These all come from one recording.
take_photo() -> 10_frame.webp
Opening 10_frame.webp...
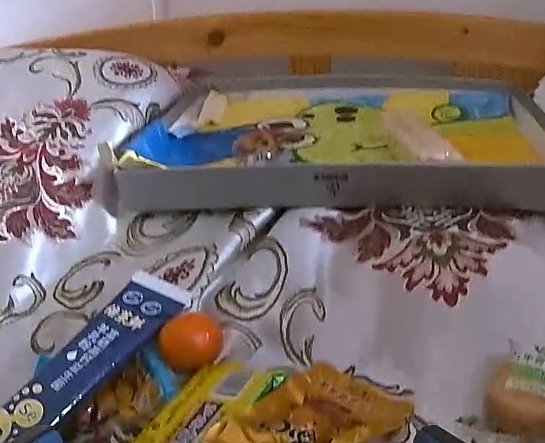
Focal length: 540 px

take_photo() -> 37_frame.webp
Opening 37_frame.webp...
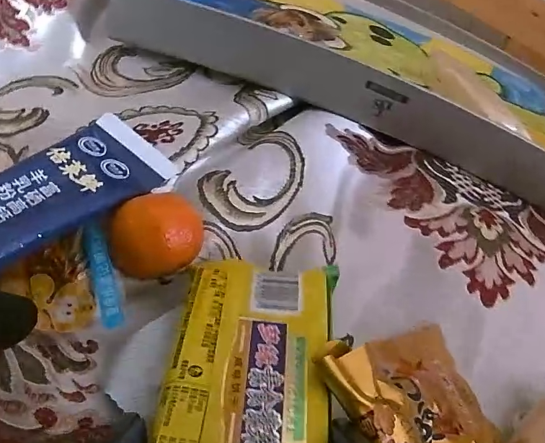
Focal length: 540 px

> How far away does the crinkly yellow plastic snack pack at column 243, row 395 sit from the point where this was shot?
about 13.7 centimetres
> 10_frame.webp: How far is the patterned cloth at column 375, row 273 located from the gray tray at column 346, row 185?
about 7.0 centimetres
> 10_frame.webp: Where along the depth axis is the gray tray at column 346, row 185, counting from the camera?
about 37.5 centimetres
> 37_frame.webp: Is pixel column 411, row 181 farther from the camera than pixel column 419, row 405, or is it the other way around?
pixel column 411, row 181
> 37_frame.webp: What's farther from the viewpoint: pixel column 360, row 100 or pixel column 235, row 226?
pixel column 360, row 100
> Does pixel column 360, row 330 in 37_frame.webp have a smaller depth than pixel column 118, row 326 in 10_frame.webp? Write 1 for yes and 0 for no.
1
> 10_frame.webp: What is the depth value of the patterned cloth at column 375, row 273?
about 33.7 centimetres
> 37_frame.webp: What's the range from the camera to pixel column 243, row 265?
about 19.2 centimetres
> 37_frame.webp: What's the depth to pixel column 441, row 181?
about 28.2 centimetres
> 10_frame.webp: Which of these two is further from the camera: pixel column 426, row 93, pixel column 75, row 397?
pixel column 426, row 93
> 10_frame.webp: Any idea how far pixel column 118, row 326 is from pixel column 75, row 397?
about 5.3 centimetres
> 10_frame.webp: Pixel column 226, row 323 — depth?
about 31.7 centimetres
